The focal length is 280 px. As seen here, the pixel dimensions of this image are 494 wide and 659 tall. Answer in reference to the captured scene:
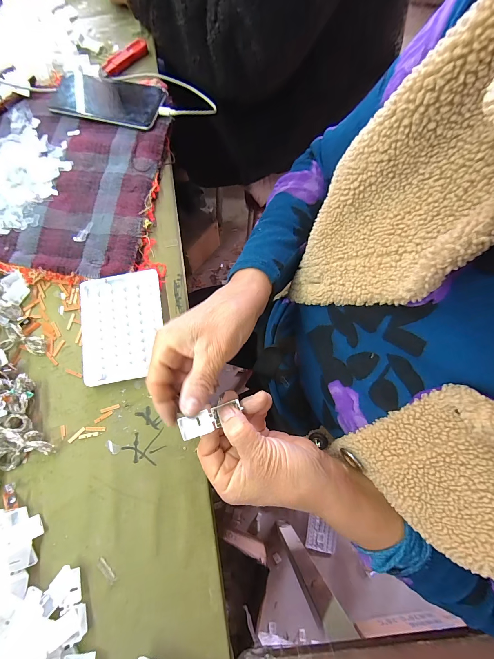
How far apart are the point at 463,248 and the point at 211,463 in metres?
0.216

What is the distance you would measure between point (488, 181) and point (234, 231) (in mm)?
1241

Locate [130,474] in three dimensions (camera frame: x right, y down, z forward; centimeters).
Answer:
(-12.2, 15.3, 26.0)

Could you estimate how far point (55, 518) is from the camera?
0.782ft

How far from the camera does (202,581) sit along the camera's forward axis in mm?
226

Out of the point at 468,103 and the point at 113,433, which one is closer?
the point at 468,103

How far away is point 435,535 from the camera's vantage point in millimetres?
197

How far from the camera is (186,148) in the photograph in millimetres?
659

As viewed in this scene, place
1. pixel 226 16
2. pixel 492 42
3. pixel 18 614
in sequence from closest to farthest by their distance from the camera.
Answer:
pixel 492 42
pixel 18 614
pixel 226 16

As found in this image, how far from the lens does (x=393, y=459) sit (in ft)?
0.705

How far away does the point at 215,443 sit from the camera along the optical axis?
0.236 metres

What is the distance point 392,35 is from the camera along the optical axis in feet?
2.072

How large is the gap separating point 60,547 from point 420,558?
0.325m

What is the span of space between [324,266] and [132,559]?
0.325m

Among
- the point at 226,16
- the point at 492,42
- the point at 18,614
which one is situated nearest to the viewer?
the point at 492,42

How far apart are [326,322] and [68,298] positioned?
30.6cm

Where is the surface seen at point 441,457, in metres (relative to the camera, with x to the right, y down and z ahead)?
(0.134, 0.093, 0.202)

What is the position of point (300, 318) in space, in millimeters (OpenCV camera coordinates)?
(56, -6, 329)

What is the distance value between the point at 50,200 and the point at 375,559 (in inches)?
21.38

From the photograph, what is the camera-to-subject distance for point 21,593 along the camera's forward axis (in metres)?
0.202

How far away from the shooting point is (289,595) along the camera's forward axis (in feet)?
2.674

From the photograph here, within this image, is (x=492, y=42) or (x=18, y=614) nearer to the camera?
(x=492, y=42)

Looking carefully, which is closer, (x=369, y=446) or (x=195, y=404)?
(x=195, y=404)
